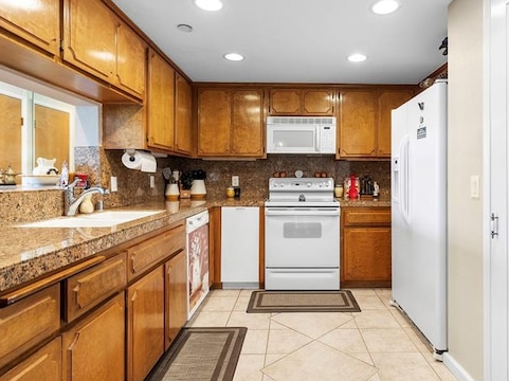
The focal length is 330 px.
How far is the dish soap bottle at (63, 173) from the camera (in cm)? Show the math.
Edges: (65, 161), (63, 187)
Actual span ≈ 16.9 cm
Span in pixels = √((65 - 63)² + (187 - 161)²) = 26 px
Distance = focal length · actual span / span in pixels = 330 · 16.9 / 26 = 214.5 cm
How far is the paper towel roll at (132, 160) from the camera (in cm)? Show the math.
Edges: (121, 158), (141, 158)
Actual span ≈ 15.8 cm
Span in pixels = 141 - 121 = 20 px
Distance = focal length · actual span / span in pixels = 330 · 15.8 / 20 = 260.7 cm
